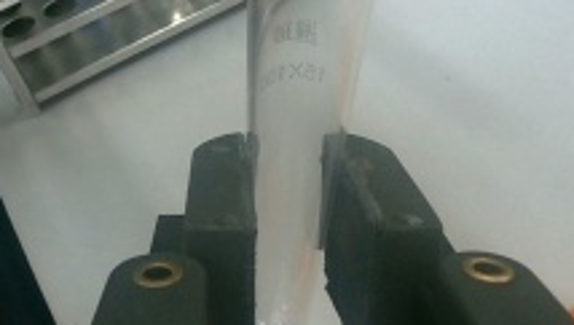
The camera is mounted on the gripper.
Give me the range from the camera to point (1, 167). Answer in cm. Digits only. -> 28.4
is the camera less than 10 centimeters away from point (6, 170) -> No
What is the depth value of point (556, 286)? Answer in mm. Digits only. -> 212
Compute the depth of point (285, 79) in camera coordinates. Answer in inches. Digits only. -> 3.0
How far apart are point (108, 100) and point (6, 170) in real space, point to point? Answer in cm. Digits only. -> 6.4
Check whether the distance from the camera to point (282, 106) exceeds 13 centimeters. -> No
